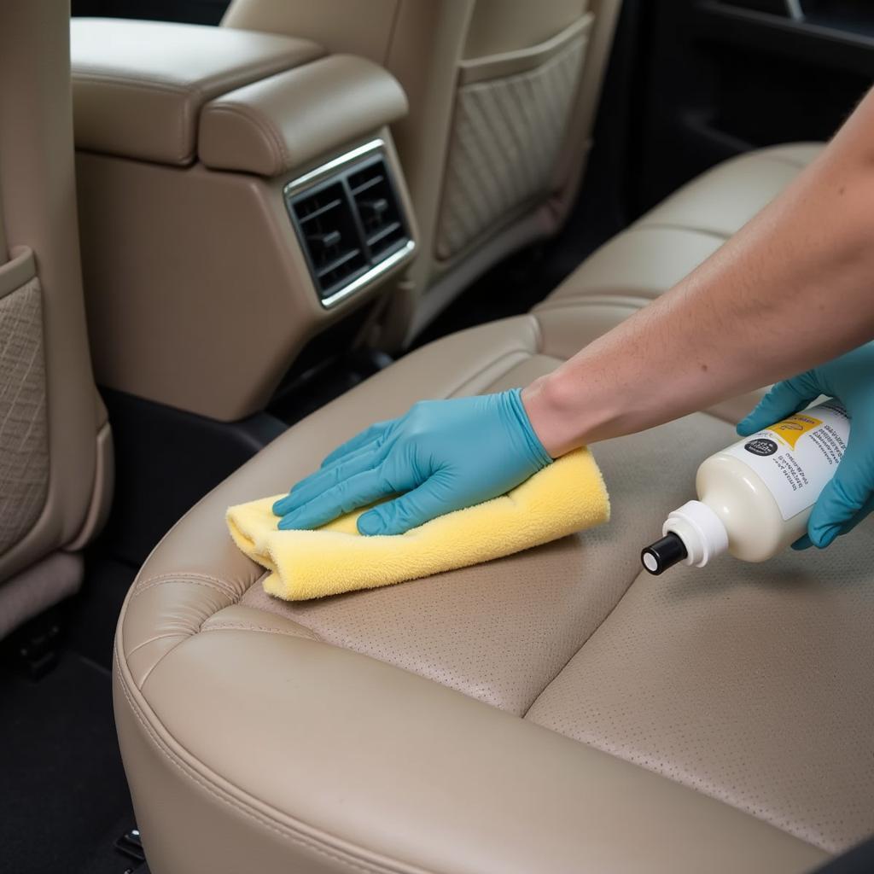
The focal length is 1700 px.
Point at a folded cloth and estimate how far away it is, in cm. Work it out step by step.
Position in the image: (424, 544)
Endpoints: (253, 559), (608, 499)
Size in pixels = √((608 − 253)² + (559 − 499)²) = 360 px
True size ≈ 24.4 cm
Depth = focal length × true size / size in pixels = 1700 × 24.4 / 360 = 115.2 cm
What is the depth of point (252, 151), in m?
1.38
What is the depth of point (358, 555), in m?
1.13
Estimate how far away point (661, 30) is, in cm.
216.5
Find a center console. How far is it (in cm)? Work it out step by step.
Position in the image: (229, 204)
Endpoints: (215, 416), (240, 32)
Size in pixels = √((240 − 215)² + (416 − 32)²) = 385 px
True size ≈ 33.2 cm
Depth = focal length × true size / size in pixels = 1700 × 33.2 / 385 = 146.6 cm
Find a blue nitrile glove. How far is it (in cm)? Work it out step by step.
Position in the image: (422, 465)
Endpoints: (276, 512), (533, 428)
Size in pixels = √((533 − 276)² + (512 − 428)²) = 270 px
True size ≈ 18.9 cm
Depth = focal length × true size / size in pixels = 1700 × 18.9 / 270 = 119.0 cm
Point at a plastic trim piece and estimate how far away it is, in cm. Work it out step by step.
Position in the image: (326, 174)
Endpoints: (336, 158), (369, 284)
Size in pixels = √((369 − 336)² + (284 − 158)²) = 130 px
True size ≈ 11.6 cm
Depth = focal length × true size / size in pixels = 1700 × 11.6 / 130 = 151.7 cm
